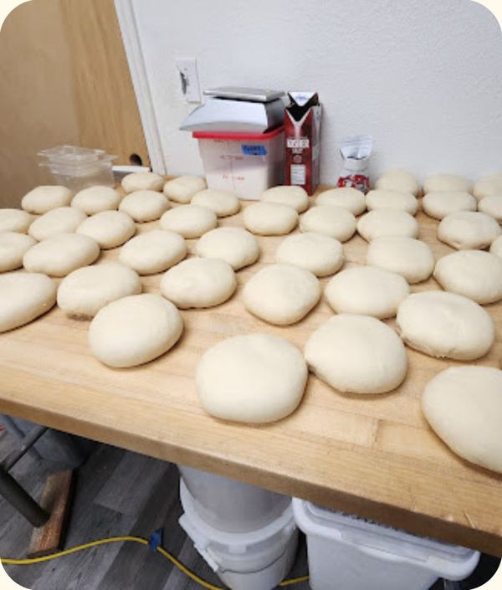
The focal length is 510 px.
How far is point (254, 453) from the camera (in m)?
0.884
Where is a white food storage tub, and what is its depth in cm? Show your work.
Position in the image: (232, 501)
Endpoints: (186, 487), (279, 515)
Apparent span = √((279 − 186)² + (515 − 487)²) = 97 px
Physical span ≈ 25.0 cm
Distance from the camera = focal length × physical span / apparent span = 510 × 25.0 / 97 = 131.4 cm
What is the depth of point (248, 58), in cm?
157.8
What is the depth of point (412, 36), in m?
1.392
